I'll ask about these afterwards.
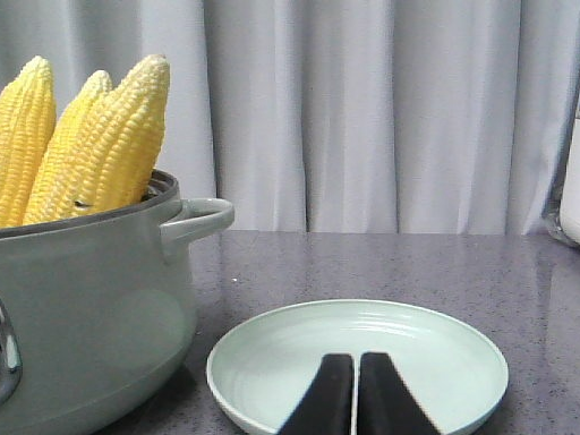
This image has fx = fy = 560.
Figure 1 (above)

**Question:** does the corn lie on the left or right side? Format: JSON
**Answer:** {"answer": "left"}

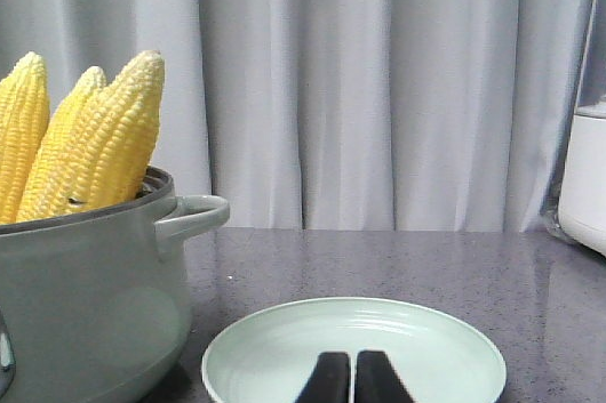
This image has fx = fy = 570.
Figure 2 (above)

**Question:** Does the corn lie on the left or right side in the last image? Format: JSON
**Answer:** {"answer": "left"}

